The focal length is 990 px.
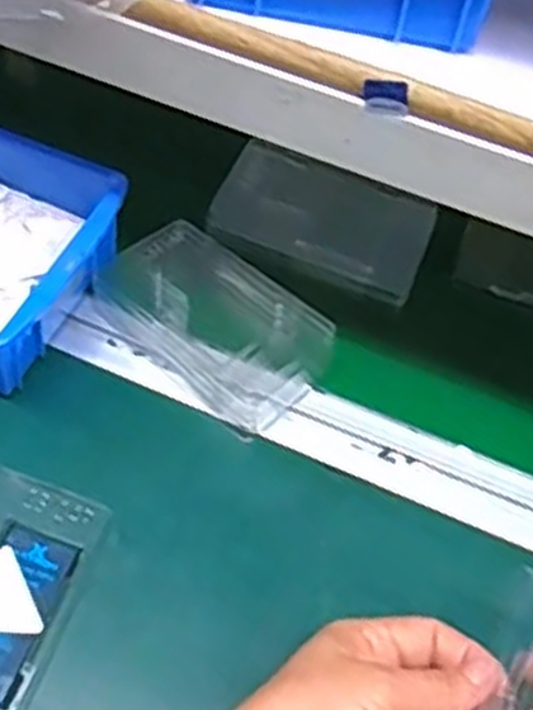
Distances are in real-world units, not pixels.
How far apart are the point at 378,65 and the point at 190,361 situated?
9.31 inches

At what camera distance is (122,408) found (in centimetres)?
55.5

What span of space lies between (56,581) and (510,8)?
0.34 meters

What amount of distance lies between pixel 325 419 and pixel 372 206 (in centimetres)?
15.1

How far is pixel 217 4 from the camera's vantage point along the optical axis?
39.2cm

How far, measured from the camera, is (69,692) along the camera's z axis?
47.2cm

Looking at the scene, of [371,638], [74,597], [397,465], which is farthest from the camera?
[397,465]

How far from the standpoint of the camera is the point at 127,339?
1.904ft

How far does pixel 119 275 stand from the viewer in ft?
1.91

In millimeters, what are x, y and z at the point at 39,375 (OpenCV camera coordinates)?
(-128, 11, 559)

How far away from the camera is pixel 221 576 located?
0.51 m

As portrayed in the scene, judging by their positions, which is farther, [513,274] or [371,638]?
[513,274]

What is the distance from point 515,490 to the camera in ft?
1.81

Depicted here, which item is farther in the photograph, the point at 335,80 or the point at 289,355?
the point at 289,355

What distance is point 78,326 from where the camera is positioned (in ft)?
1.89

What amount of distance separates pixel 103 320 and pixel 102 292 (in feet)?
0.05

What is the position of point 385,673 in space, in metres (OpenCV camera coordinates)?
(0.047, 0.126, 0.410)

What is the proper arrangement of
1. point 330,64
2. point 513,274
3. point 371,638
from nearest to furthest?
1. point 330,64
2. point 371,638
3. point 513,274

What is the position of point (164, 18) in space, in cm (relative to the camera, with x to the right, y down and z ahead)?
(-4.2, -14.0, 39.7)

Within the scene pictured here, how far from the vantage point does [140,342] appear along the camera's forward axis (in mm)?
578

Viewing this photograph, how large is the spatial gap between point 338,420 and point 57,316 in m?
0.17

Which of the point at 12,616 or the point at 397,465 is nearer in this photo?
the point at 12,616

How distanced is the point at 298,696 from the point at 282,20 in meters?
0.27
